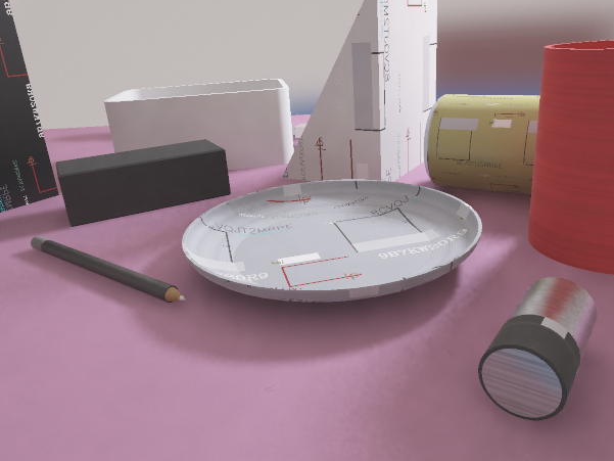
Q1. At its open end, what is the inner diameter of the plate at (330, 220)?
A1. around 6 inches

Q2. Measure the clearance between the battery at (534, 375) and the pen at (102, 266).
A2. around 5 inches

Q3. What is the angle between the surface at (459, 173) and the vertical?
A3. around 28 degrees

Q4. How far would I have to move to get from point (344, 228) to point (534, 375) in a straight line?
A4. around 7 inches

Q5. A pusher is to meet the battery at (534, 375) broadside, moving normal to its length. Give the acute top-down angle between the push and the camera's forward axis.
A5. around 53 degrees

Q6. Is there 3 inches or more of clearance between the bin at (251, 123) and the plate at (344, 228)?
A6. yes

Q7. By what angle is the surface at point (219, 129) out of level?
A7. around 90 degrees

